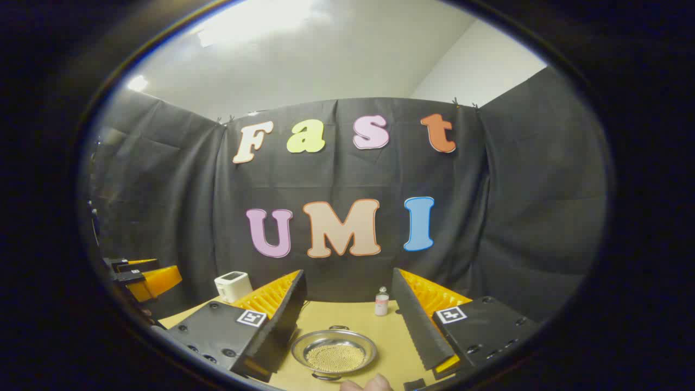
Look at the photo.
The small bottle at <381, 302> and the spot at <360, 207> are 512 mm apart.
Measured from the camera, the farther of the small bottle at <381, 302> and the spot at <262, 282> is the spot at <262, 282>.
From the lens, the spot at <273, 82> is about 1187 mm away.
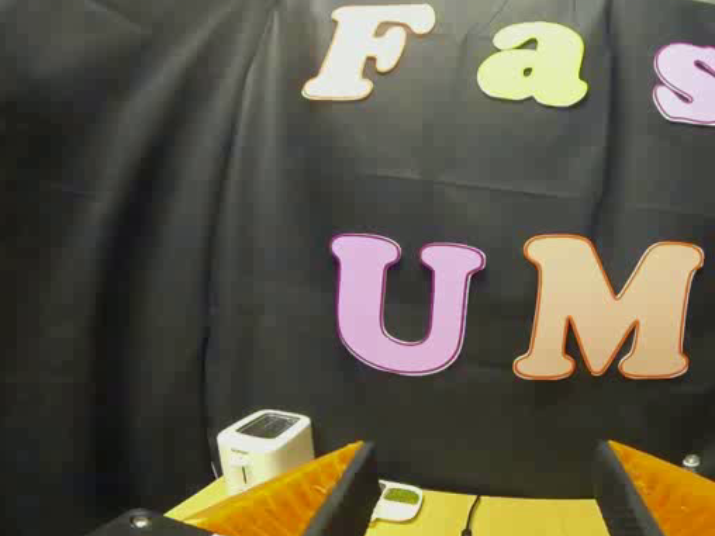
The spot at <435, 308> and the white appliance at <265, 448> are 419 mm apart.
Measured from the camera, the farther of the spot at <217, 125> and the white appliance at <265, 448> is the spot at <217, 125>.
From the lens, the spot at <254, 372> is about 924 mm away.
